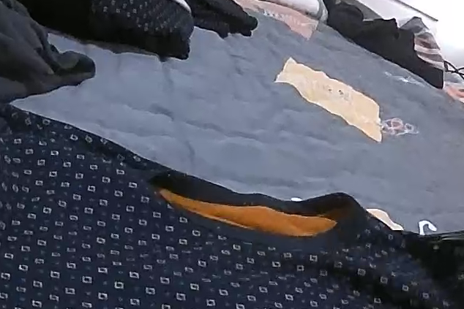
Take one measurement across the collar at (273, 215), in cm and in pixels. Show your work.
Physical size ≈ 15.8 cm
Edge pixels: (154, 200), (364, 228)
Size in the image = √((364 - 154)² + (228 - 200)²) = 212 px
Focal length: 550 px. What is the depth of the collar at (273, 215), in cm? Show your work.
Distance from the camera = focal length · physical size / size in the image = 550 · 15.8 / 212 = 41.0 cm
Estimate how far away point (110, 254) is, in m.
0.314
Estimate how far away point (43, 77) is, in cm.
46.4
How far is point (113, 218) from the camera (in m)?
0.341
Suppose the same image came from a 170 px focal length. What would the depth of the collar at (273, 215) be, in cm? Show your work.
Distance from the camera = focal length · physical size / size in the image = 170 · 15.8 / 212 = 12.7 cm
